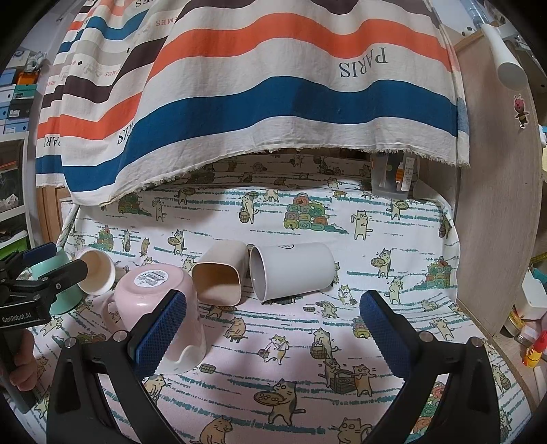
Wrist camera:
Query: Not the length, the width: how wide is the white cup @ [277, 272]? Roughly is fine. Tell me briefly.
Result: The white cup @ [277, 272] is roughly 7 centimeters across.
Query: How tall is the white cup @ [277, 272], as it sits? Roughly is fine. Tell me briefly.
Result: The white cup @ [277, 272] rises 8 centimeters from the table.
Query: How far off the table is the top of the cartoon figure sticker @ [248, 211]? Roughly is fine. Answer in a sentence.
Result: Measured up from the table, the highest point of the cartoon figure sticker @ [248, 211] is at 14 centimeters.
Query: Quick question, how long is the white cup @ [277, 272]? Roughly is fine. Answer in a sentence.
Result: In real life, the white cup @ [277, 272] is about 13 centimeters long.
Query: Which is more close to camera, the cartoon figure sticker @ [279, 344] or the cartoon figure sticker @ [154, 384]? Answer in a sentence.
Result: Of the cartoon figure sticker @ [279, 344] and the cartoon figure sticker @ [154, 384], the shallower in depth is the cartoon figure sticker @ [154, 384].
